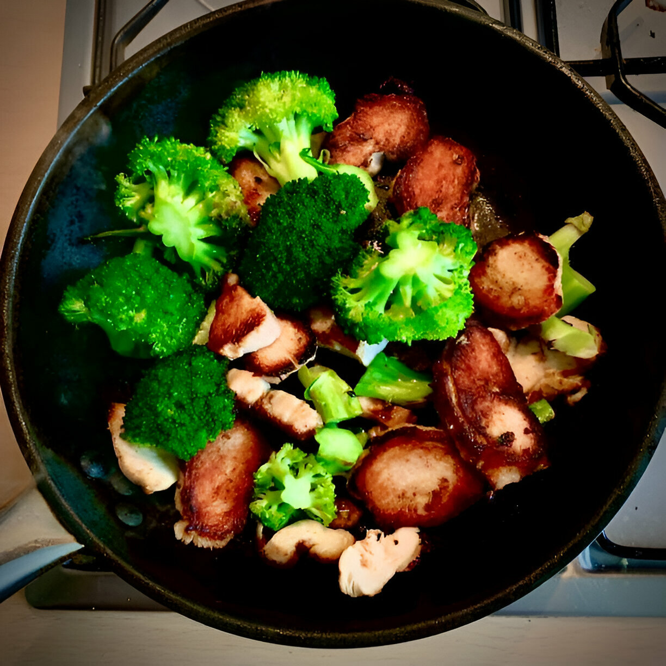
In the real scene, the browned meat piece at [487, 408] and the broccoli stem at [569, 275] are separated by 7.0 cm, point to point.
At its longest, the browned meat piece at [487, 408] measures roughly 6.1 cm.
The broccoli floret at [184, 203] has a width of 5.5 cm.
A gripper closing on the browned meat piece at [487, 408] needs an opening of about 3.3 cm.
